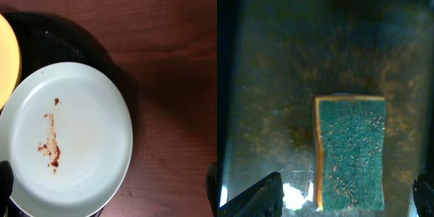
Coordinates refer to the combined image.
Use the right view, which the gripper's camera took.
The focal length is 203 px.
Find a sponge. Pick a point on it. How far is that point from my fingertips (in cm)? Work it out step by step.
Where the fingertips would meet: pixel (347, 183), depth ~ 9.5 cm
Sponge: pixel (352, 152), depth ~ 15.1 cm
Ahead = object depth - fingertip depth = 15.1 - 9.5 = 5.6 cm
Right of the fingertips ~ 0.3 cm
Down from the fingertips ~ -0.4 cm
Total distance = sqrt(ahead**2 + right**2 + down**2) = sqrt(5.6**2 + 0.3**2 + (-0.4)**2) = 5.6 cm
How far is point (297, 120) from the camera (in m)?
0.173
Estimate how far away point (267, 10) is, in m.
0.165
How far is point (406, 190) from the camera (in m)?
0.189
